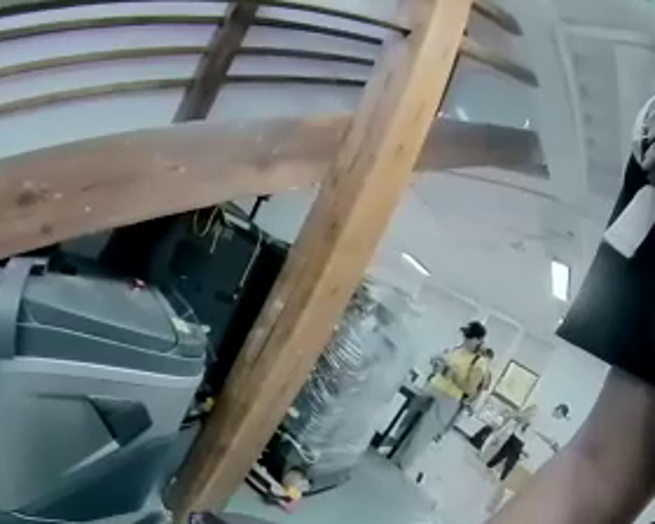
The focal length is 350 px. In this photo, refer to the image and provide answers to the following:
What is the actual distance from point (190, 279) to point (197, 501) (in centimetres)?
86.4

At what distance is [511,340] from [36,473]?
5373mm

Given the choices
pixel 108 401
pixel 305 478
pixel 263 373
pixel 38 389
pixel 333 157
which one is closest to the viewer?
pixel 38 389

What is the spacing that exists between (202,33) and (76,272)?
202.6cm

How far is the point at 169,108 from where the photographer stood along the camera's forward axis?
2.058 metres

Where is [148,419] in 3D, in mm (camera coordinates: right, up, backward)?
(-362, -333, -628)

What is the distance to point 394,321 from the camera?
1.570m

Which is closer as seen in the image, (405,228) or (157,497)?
(157,497)

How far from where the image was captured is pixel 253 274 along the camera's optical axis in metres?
1.613

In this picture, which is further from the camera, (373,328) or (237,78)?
(237,78)

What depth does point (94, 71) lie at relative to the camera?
1.659m

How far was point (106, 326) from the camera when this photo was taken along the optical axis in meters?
0.566

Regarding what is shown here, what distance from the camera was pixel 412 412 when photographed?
10.360 ft

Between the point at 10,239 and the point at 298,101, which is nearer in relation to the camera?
the point at 10,239

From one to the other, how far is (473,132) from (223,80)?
150.7 cm

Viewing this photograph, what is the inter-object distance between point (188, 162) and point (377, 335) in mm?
1066

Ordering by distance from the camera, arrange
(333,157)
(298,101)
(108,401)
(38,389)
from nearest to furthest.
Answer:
(38,389), (108,401), (333,157), (298,101)

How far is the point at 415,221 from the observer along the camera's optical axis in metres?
5.814

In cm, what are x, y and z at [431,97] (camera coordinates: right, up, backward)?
(33.5, 49.9, -113.7)

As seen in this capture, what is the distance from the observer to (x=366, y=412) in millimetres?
1604

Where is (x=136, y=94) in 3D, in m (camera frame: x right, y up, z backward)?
(-1.040, 1.064, -1.882)

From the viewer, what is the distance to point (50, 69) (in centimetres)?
147.5

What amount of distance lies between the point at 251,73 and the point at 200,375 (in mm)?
2240
